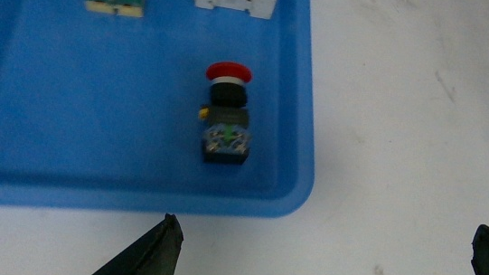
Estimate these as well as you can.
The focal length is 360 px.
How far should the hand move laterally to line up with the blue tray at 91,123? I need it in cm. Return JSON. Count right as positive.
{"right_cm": -16.0}
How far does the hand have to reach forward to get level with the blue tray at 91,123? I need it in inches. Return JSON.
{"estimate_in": 6.7}
